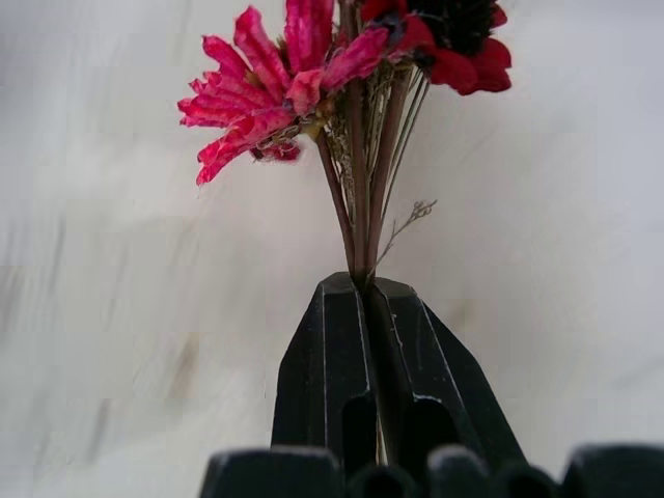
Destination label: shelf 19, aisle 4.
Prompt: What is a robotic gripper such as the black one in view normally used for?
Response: Grasping and holding objects.

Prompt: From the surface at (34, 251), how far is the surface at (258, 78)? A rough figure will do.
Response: Around 5 inches

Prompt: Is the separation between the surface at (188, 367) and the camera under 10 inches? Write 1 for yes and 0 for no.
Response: 1

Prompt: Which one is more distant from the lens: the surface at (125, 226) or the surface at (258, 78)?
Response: The surface at (125, 226)

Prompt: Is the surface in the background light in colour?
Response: Yes, the background surface is light in colour.

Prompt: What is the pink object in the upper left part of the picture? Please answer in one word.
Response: Flower

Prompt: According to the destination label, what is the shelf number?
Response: Shelf 19.

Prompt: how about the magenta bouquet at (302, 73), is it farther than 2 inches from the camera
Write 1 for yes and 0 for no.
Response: 1

